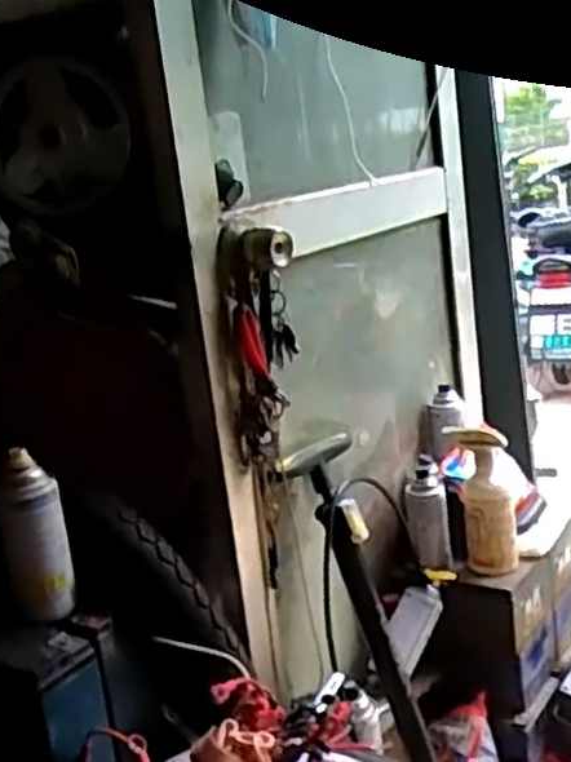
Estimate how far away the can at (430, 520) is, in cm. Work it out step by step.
Endpoints: (421, 457), (431, 569)
Physical size ≈ 17.9 cm
Size in the image = √((431 - 421)² + (569 - 457)²) = 112 px
Focal length ≈ 870 px
Distance = focal length · physical size / size in the image = 870 · 17.9 / 112 = 139.0 cm
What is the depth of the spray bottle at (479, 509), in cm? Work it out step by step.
Endpoints: (472, 426), (499, 576)
Physical size ≈ 23.0 cm
Size in the image = √((499 - 472)² + (576 - 426)²) = 152 px
Distance = focal length · physical size / size in the image = 870 · 23.0 / 152 = 131.6 cm
